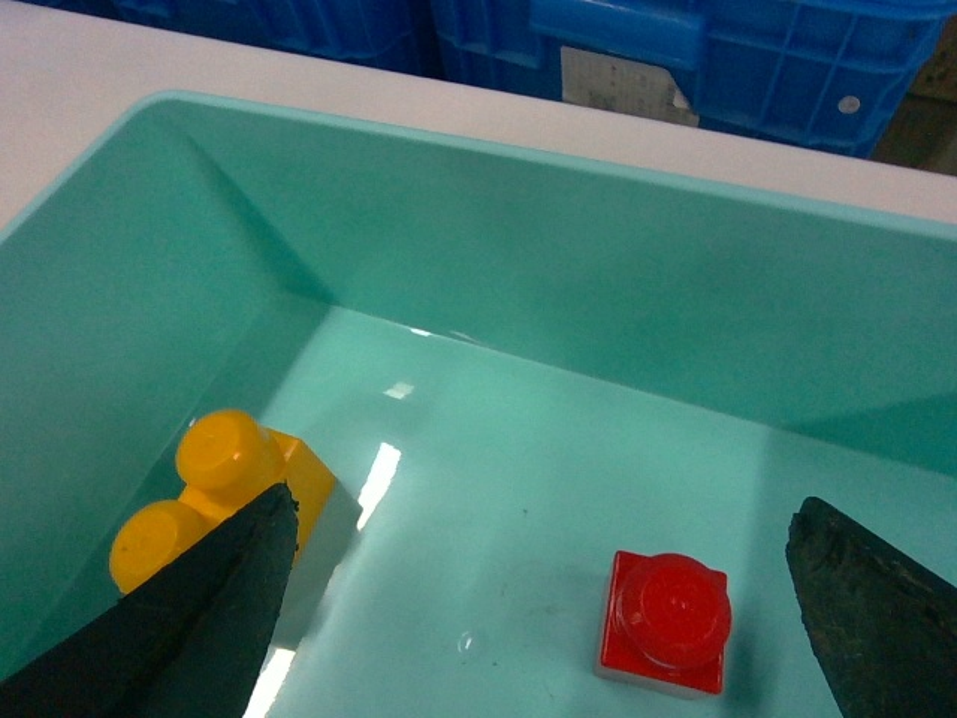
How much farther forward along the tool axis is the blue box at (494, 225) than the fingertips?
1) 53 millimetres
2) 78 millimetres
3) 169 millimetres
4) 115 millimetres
4
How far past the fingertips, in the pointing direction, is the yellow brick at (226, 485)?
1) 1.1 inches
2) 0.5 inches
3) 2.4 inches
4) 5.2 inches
3
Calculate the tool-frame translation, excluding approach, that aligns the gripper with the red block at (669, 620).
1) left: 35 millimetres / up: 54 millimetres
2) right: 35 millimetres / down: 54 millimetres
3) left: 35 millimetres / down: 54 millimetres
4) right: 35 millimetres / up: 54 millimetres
2
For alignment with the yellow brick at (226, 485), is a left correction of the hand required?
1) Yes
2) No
1
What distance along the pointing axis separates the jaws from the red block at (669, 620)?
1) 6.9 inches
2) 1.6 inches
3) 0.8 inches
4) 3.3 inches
3
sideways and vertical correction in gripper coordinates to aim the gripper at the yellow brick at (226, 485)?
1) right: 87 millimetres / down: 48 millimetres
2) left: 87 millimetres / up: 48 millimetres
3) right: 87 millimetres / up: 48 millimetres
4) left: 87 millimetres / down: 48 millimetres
4
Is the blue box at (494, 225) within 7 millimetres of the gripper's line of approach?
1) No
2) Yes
1
